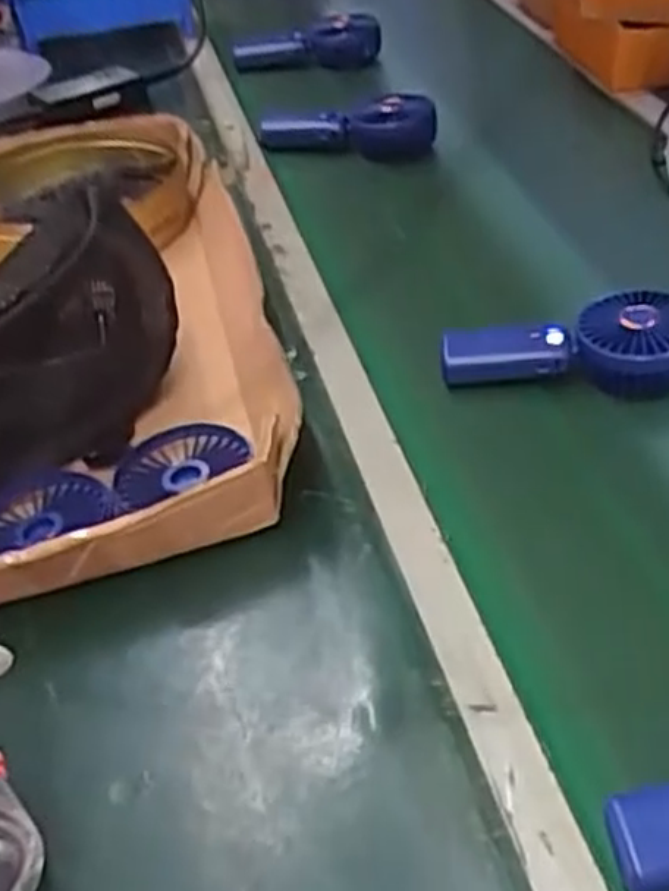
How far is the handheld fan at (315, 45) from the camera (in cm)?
122.2
